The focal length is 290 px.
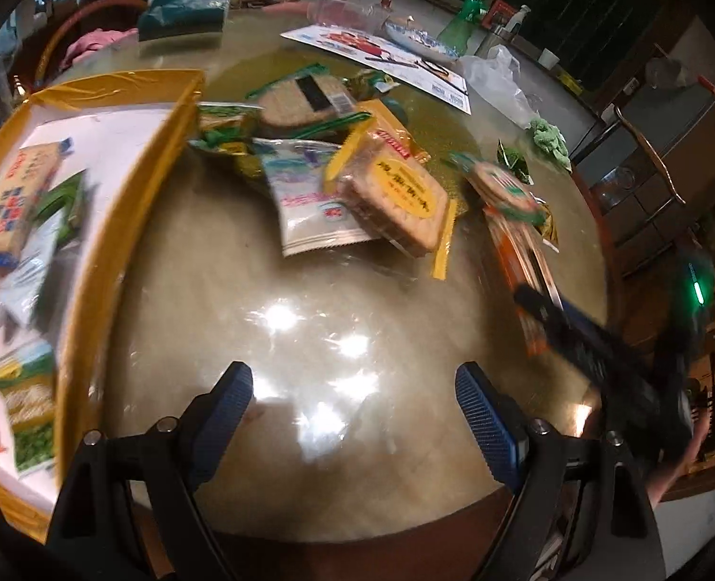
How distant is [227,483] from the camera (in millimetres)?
126

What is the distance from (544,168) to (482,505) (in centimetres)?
54.2

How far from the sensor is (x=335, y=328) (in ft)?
0.62

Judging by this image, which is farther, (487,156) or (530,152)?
(530,152)

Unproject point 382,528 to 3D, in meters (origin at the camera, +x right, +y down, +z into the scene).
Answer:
(0.016, 0.151, 0.140)

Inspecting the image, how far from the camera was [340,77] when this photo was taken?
0.29 meters

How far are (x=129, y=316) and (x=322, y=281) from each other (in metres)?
0.14

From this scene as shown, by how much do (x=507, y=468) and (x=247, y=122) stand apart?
0.767 ft

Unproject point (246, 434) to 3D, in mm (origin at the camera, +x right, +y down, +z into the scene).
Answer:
(-62, 82, 143)

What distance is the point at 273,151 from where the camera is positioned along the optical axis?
17.0 cm

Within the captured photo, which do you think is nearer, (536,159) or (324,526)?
(324,526)

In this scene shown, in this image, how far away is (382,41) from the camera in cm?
41.5

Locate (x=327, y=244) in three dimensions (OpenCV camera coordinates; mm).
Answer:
(-18, -27, 170)

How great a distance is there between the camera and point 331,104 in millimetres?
186

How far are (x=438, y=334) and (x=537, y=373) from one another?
11.9cm

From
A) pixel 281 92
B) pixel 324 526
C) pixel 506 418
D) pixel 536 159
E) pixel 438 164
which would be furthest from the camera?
pixel 536 159

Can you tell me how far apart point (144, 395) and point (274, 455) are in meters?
0.09

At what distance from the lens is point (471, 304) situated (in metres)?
0.23

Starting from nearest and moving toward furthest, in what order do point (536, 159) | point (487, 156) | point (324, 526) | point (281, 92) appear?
point (324, 526)
point (281, 92)
point (487, 156)
point (536, 159)

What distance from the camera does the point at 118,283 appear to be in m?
0.11

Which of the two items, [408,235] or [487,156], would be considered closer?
[408,235]

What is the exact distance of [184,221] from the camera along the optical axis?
0.595 ft

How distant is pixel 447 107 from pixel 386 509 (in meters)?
0.46
